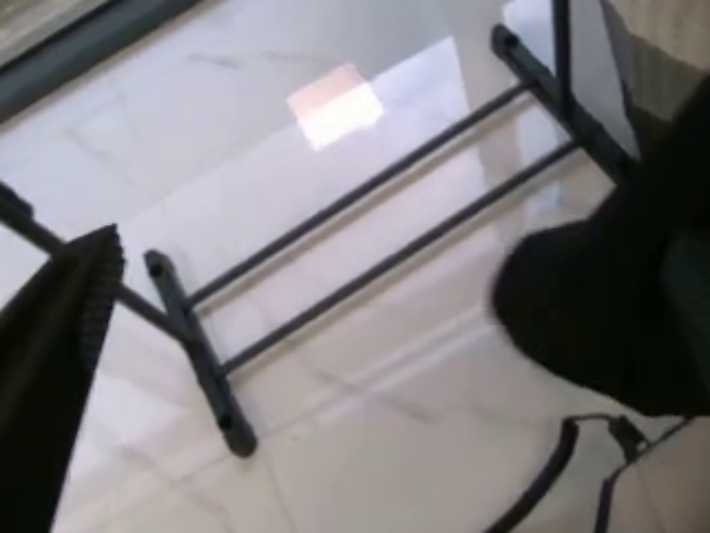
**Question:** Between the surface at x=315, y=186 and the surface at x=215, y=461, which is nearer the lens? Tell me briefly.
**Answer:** The surface at x=215, y=461, I think.

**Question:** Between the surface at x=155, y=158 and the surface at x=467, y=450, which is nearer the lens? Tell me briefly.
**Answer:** The surface at x=467, y=450, I think.

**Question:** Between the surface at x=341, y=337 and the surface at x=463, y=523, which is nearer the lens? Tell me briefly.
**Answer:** The surface at x=463, y=523, I think.

